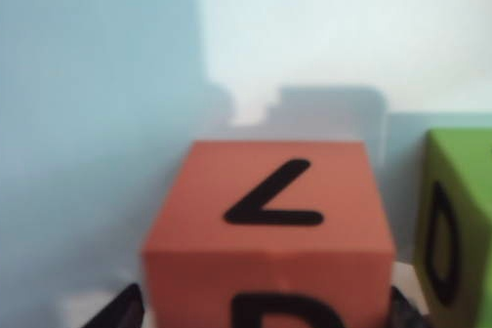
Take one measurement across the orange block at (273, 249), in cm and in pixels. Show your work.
True size ≈ 4.8 cm
Opposite edges: (143, 249), (393, 249)
Size in the image = 393 - 143 = 250 px
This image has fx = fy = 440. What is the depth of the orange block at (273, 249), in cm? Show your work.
Depth = focal length × true size / size in the image = 440 × 4.8 / 250 = 8.4 cm
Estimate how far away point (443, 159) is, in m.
0.117
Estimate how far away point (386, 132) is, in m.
0.131
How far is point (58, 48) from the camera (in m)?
0.118
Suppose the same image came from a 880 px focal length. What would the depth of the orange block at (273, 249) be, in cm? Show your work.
Depth = focal length × true size / size in the image = 880 × 4.8 / 250 = 16.9 cm
